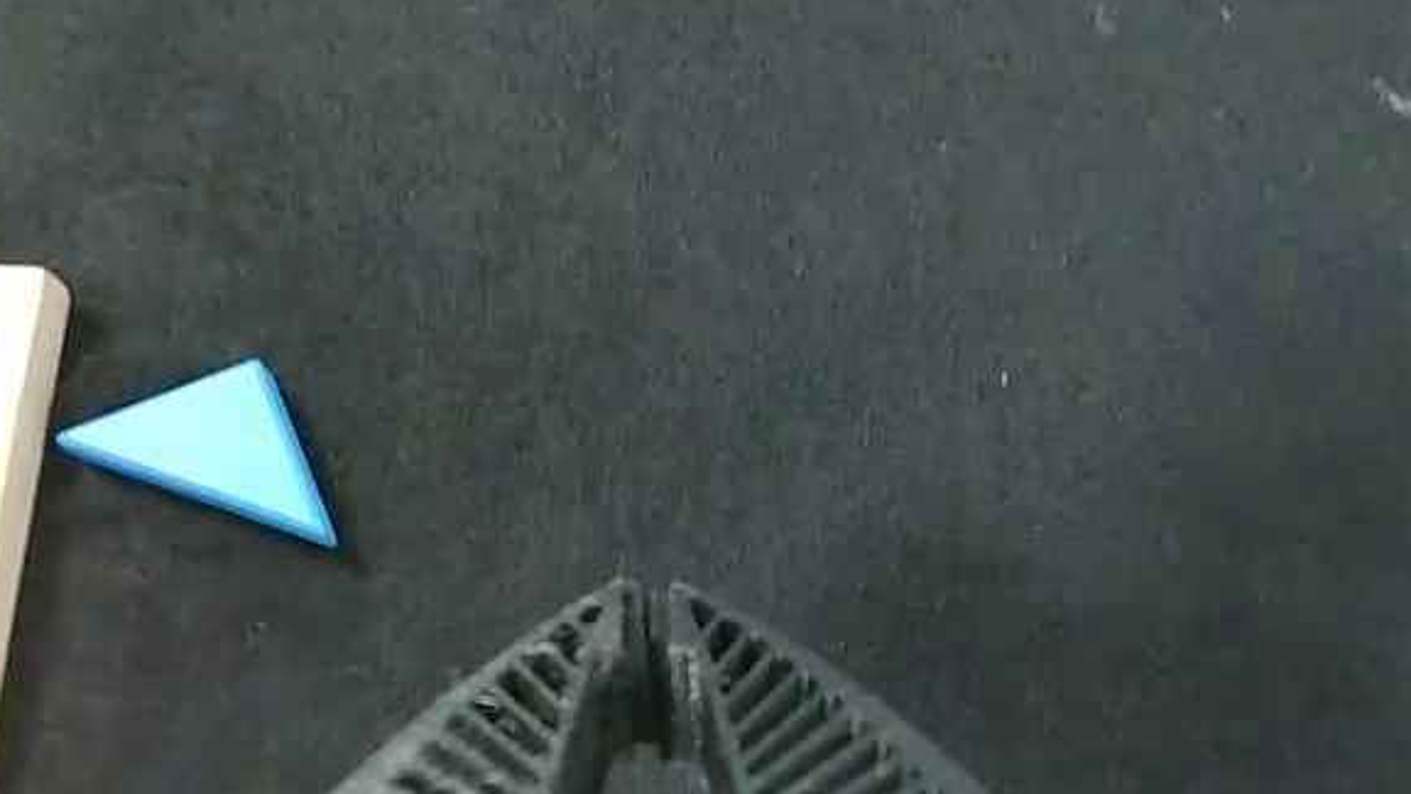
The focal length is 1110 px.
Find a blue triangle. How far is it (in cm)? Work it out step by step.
Pixel: (214, 442)
Edge pixels: (193, 499), (240, 363)
Span in the image = √((240 − 193)² + (499 − 363)²) = 144 px
Physical span ≈ 2.4 cm
Distance = focal length × physical span / span in the image = 1110 × 2.4 / 144 = 18.5 cm
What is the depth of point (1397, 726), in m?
0.186
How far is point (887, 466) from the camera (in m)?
0.196
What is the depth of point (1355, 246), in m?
0.216
